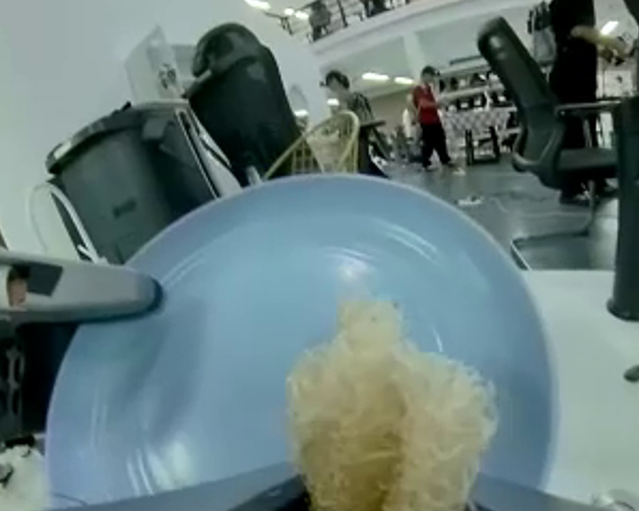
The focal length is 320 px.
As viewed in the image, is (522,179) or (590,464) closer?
(590,464)

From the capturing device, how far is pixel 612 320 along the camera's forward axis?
0.209 m

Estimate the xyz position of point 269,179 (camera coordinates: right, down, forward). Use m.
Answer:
(-0.182, -0.273, 1.166)

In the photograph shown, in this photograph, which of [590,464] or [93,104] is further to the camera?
[93,104]

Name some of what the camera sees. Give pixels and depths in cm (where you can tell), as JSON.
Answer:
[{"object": "sponge", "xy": [382, 426]}, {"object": "black faucet", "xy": [637, 235], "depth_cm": 17.9}]

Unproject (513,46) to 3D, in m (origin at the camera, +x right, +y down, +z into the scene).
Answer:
(0.594, -0.698, 0.852)

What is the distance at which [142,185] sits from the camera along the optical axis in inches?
45.99

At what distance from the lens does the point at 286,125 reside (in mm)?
1066

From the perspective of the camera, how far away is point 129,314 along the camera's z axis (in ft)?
0.628

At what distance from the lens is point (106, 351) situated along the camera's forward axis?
0.188 meters

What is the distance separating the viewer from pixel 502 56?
38.67 inches

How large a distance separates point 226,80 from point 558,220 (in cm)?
179.6

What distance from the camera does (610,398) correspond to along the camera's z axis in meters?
0.179

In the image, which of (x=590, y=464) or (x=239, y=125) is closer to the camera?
(x=590, y=464)

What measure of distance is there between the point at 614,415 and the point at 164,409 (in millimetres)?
334

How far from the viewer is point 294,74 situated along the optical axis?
387.0 centimetres

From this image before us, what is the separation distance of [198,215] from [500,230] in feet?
6.051
